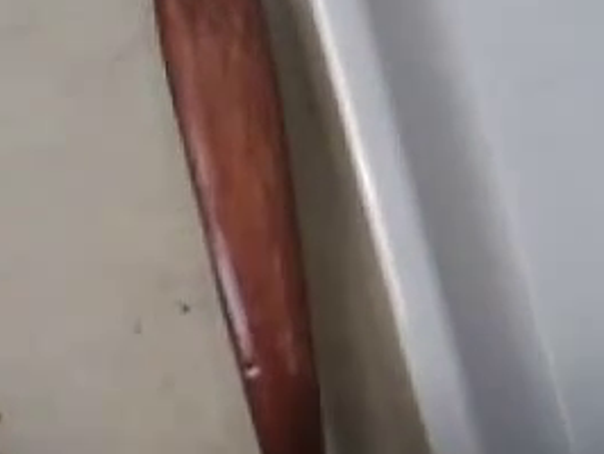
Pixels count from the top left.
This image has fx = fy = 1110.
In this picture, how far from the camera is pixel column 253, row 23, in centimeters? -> The depth is 15.1 cm.
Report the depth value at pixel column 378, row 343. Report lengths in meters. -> Pixel column 378, row 343 sits about 0.155 m away.
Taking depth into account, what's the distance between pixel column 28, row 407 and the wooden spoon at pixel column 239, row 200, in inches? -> roughly 1.7 in
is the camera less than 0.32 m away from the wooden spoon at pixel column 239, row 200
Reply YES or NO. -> YES
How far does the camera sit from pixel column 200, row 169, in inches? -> Its depth is about 5.8 in.
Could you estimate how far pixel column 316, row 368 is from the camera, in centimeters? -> Close to 15.5 cm.
